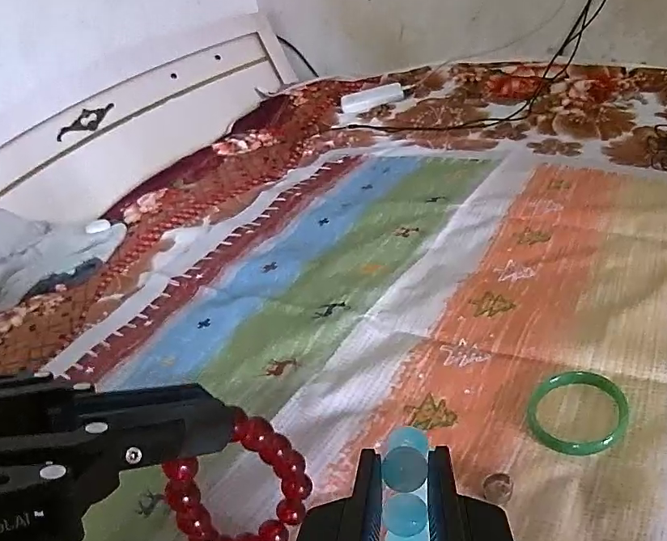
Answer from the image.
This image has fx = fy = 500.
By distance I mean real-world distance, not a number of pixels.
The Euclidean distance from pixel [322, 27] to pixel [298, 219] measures seventy-nine centimetres.
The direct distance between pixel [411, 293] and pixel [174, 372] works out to twenty-four centimetres.
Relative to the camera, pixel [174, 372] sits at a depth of forty-five centimetres.
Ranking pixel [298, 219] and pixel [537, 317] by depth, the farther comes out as pixel [298, 219].
